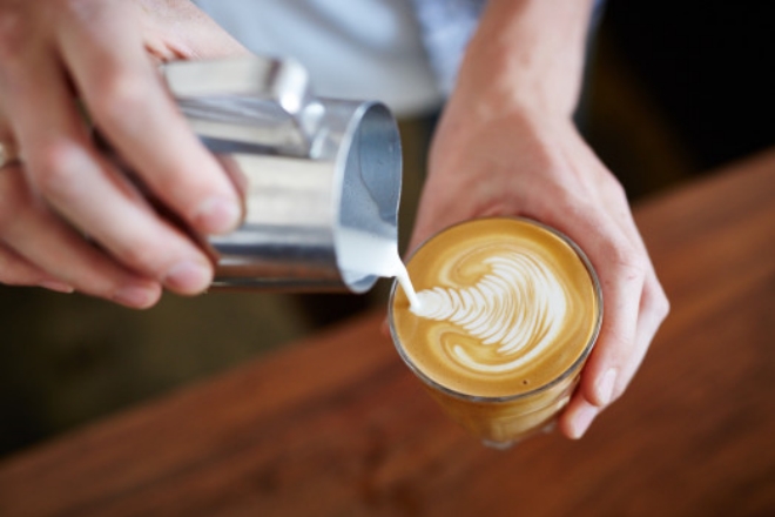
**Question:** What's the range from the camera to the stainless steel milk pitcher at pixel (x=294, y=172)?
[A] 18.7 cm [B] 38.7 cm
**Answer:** B

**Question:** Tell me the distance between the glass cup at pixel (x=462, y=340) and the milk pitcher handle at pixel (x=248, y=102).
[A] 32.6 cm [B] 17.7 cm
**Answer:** B

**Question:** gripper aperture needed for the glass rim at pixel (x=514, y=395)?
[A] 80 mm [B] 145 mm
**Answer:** A

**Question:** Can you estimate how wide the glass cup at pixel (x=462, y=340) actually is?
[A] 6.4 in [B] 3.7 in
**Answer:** B

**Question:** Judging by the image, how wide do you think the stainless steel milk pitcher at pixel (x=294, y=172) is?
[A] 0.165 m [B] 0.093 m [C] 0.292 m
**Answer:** B

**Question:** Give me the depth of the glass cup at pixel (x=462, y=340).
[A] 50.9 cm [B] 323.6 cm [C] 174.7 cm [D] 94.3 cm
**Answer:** A

